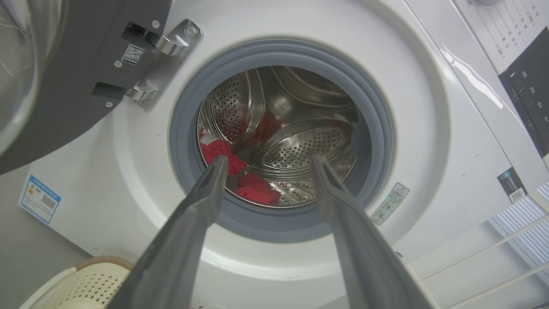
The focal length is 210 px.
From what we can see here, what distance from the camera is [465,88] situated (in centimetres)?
25.2

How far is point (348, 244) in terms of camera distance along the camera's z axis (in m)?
0.066

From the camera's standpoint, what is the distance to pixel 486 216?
32.1 cm

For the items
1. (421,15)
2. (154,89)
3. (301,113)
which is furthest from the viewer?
(301,113)

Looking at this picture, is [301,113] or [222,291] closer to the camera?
[222,291]

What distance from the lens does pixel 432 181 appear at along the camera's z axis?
0.311m

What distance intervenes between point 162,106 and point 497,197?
0.529 meters

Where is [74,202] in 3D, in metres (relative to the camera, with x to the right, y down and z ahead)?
(-0.373, 0.100, 0.381)

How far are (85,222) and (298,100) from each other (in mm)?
604

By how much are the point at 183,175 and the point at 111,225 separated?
0.191m

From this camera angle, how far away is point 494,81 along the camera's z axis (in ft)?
0.813

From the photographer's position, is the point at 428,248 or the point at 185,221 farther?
the point at 428,248

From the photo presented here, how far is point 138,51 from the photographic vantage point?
0.223 meters

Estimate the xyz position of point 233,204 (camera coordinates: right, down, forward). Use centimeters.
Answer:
(-8.2, 11.3, 43.4)

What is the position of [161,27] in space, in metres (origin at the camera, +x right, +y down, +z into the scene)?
(-0.117, -0.128, 0.218)

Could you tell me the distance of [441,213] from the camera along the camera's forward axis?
324 mm

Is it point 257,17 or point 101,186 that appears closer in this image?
point 257,17

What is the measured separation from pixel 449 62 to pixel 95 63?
0.390 meters

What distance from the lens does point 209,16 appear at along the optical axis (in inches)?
10.25

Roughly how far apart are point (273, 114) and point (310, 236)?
421 mm

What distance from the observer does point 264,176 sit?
2.560 ft

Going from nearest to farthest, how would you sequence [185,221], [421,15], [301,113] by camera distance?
[185,221], [421,15], [301,113]

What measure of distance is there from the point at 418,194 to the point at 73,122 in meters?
0.483
